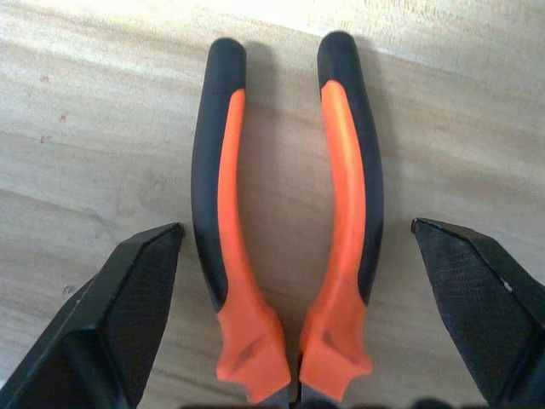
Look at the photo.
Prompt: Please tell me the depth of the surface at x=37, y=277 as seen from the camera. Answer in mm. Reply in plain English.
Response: The surface at x=37, y=277 sits 103 millimetres from the camera.

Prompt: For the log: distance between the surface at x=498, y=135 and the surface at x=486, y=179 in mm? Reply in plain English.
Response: The surface at x=486, y=179 lies at a distance from the surface at x=498, y=135 of about 16 millimetres.

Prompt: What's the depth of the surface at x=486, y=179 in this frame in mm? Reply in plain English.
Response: The camera is separated from the surface at x=486, y=179 by 111 millimetres.

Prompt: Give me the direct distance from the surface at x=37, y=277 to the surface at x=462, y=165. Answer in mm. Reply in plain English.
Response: The surface at x=462, y=165 lies at a distance from the surface at x=37, y=277 of about 142 millimetres.

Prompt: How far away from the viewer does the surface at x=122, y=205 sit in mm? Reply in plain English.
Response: The estimated depth of the surface at x=122, y=205 from the camera is 105 millimetres.

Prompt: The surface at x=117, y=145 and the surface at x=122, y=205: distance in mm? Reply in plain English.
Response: The distance separating the surface at x=117, y=145 and the surface at x=122, y=205 is roughly 19 millimetres.

